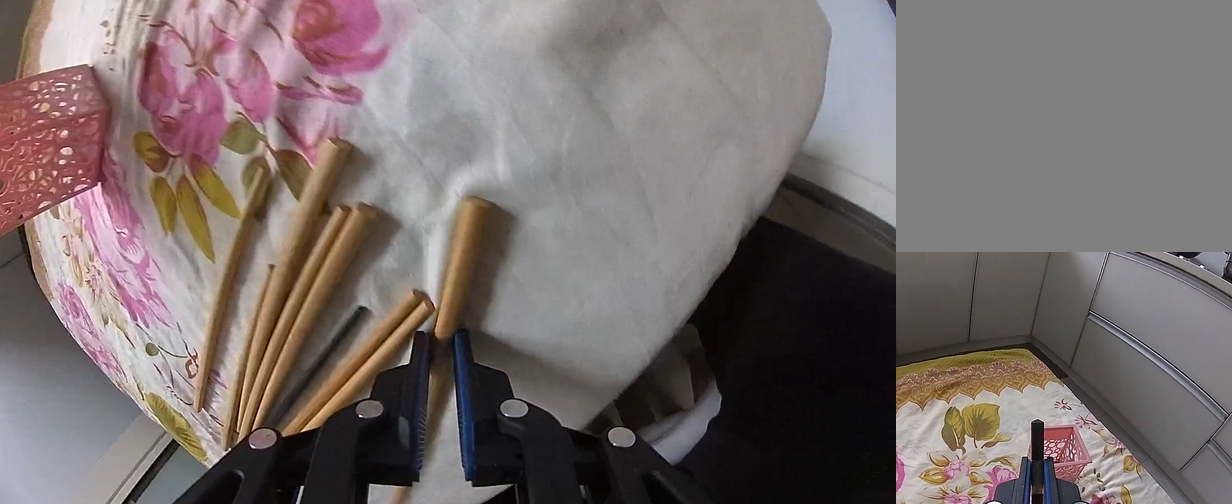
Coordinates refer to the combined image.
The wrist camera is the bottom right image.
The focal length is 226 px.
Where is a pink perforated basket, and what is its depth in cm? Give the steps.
Position in the image: (1066, 452)
Endpoints: (1054, 425), (1077, 477)
Apparent span = √((1077 - 1054)² + (477 - 425)²) = 57 px
True span ≈ 9.1 cm
Depth = focal length × true span / apparent span = 226 × 9.1 / 57 = 36.1 cm
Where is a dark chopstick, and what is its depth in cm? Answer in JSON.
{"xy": [1038, 441], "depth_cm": 12.9}
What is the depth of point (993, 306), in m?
1.07
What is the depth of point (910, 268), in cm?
69.1
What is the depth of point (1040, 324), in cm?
124.4
